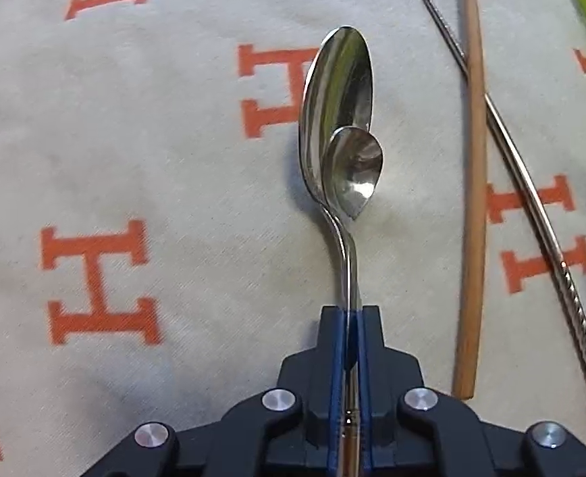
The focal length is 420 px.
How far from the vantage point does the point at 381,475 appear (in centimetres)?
6.3

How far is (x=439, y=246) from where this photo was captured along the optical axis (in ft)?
0.456

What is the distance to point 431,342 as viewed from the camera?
0.433 ft

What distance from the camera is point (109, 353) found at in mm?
129

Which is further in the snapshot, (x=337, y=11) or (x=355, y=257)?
(x=337, y=11)

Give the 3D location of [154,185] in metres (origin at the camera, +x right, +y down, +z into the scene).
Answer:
(-0.049, -0.018, 0.142)

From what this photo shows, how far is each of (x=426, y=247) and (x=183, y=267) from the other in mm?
83

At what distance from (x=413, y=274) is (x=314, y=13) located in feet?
0.377

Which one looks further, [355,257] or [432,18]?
[432,18]

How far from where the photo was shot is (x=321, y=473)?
0.064 meters

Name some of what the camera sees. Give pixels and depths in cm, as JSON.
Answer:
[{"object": "brown wooden chopstick", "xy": [474, 158], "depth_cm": 14.4}, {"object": "large steel spoon", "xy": [336, 83], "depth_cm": 13.1}, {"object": "twisted metal chopstick", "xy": [537, 226], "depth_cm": 14.1}]

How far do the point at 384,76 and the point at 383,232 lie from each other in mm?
64

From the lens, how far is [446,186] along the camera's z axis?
144 millimetres

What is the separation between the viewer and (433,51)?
156 mm

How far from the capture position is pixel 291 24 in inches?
6.19

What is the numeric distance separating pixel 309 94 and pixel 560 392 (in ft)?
0.478

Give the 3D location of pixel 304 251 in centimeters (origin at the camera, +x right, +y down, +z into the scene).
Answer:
(0.4, 0.4, 13.8)

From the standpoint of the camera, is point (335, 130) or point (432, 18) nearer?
point (335, 130)
